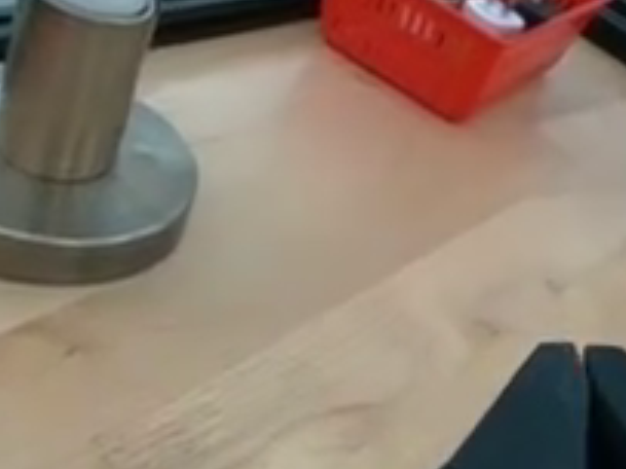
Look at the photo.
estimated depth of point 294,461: 29.7 cm
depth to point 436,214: 42.3 cm
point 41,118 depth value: 32.2 cm
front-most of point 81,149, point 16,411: Point 16,411
